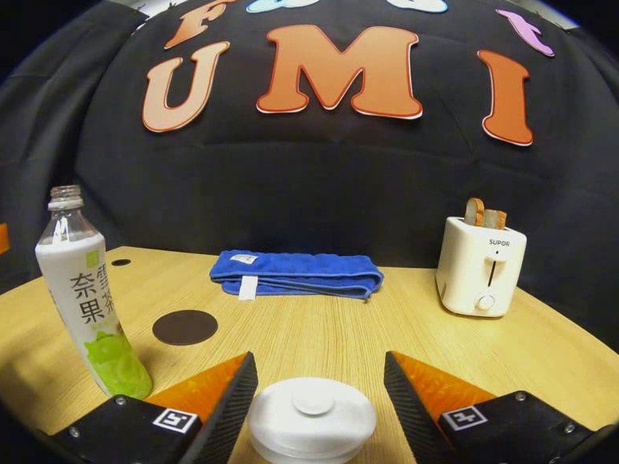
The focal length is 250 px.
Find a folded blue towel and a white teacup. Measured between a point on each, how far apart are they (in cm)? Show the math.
Folded blue towel: at (294, 272), depth ≈ 52.3 cm
White teacup: at (311, 431), depth ≈ 10.9 cm
Difference in the image plane ≈ 7.3 cm
Depth difference = 52.3 - 10.9 = 41.4 cm
Distance = sqrt(difference in the image plane^2 + depth difference^2) = sqrt(7.3^2 + 41.4^2) = 42.0 cm
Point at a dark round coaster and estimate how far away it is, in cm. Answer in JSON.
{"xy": [185, 326], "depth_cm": 32.1}
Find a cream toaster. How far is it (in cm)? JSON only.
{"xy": [480, 266], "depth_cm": 35.2}
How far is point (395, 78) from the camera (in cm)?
46.2
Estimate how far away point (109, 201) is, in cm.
58.7
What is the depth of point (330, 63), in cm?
46.8
